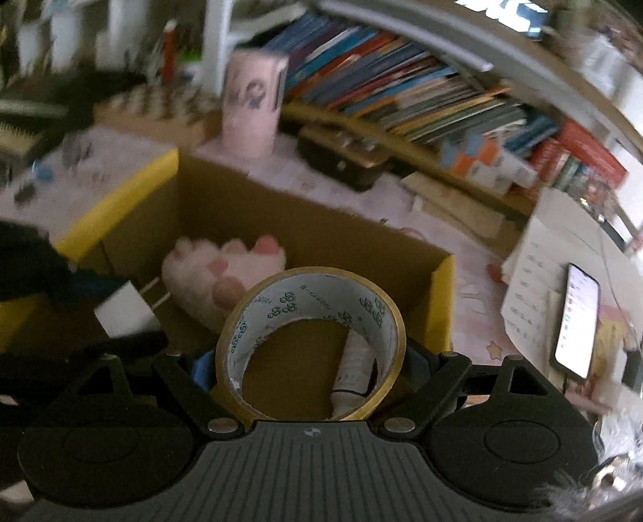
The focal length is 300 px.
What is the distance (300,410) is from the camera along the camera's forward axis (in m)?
0.214

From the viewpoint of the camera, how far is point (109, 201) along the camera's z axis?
0.558 ft

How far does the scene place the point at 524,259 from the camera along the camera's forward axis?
333 millimetres

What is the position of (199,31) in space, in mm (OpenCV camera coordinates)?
(-286, -605, 558)

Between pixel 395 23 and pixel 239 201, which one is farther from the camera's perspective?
pixel 395 23

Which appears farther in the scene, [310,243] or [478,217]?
[478,217]

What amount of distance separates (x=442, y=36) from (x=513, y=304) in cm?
50.4

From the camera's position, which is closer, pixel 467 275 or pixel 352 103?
pixel 467 275

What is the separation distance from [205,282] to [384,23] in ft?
1.599

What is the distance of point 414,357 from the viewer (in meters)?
0.107

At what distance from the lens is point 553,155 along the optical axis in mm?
411

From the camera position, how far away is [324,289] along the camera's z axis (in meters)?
0.147

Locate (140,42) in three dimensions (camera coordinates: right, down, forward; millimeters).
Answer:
(-499, -659, 587)

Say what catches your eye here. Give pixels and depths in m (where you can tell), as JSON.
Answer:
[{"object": "lit phone", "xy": [577, 321]}, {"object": "small white tube", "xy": [354, 370], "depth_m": 0.222}]

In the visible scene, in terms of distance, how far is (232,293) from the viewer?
18.9cm

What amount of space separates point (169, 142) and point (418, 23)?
51.6 centimetres

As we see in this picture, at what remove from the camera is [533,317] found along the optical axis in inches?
11.90

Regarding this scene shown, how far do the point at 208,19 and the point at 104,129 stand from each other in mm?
290
